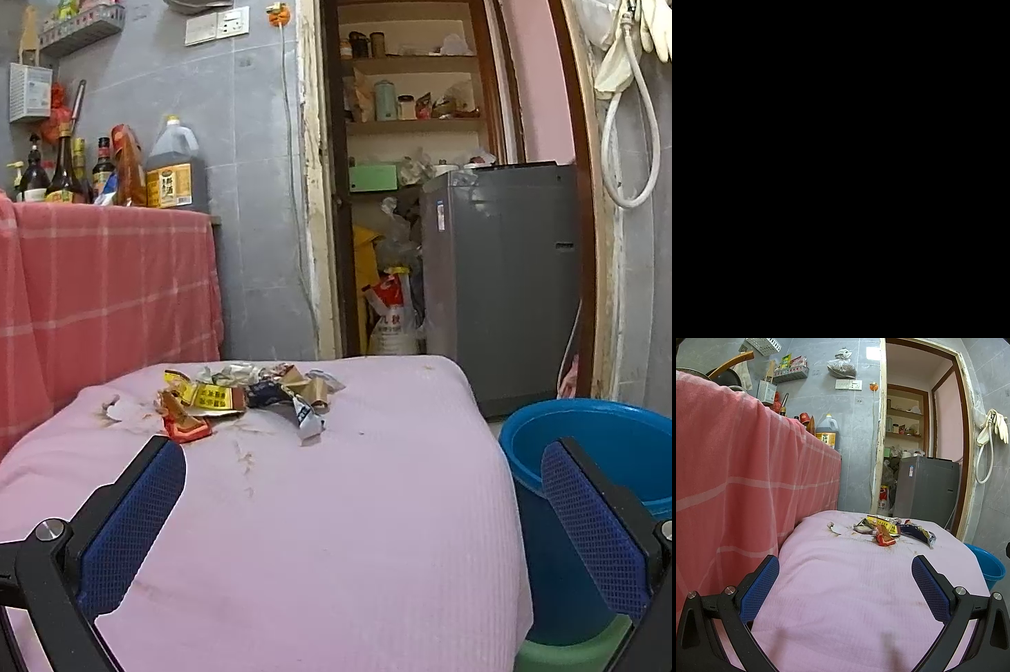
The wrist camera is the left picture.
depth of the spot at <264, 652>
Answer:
145 mm
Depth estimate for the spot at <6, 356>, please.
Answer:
336 mm
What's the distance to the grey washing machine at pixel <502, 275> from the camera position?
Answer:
1254 mm
